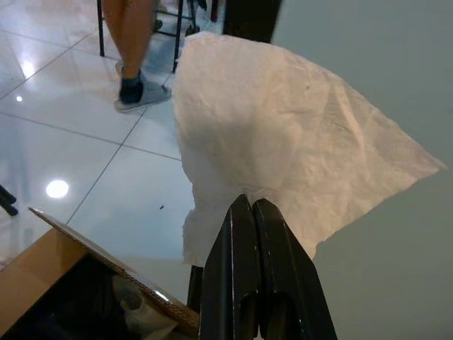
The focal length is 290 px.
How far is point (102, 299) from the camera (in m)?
0.51
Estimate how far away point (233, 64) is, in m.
0.11
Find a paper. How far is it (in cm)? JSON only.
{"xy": [274, 127], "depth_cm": 10.8}
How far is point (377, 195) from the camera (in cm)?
11.7
